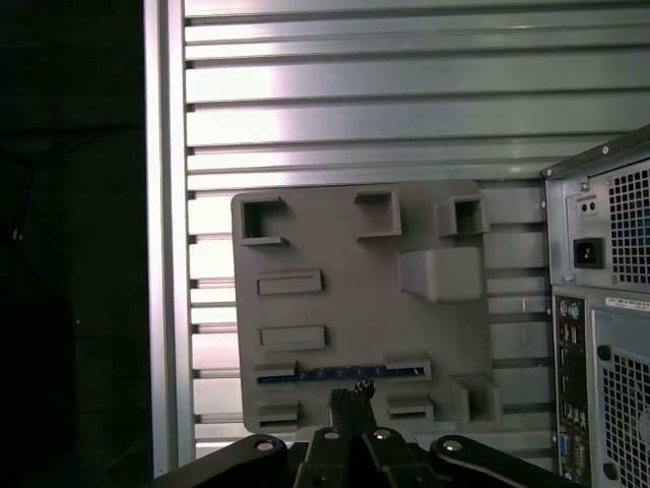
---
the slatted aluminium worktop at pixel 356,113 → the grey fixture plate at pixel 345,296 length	163 millimetres.
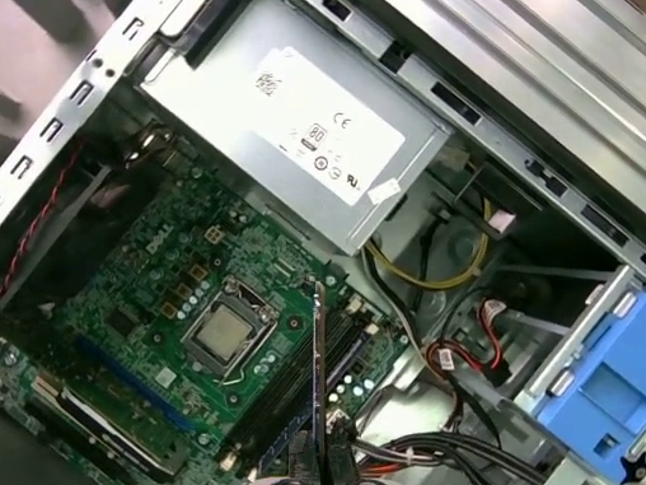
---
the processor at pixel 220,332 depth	376 millimetres.
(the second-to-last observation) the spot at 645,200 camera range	256 millimetres.
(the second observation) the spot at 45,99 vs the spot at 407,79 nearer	The spot at 407,79.
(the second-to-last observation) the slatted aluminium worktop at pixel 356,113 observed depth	360 millimetres.
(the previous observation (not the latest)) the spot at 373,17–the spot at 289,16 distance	77 millimetres.
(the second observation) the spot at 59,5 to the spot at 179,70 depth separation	120 millimetres.
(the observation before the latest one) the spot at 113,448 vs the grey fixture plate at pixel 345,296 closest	The grey fixture plate at pixel 345,296.
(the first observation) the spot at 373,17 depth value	362 millimetres.
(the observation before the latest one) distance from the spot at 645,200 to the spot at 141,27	1358 millimetres.
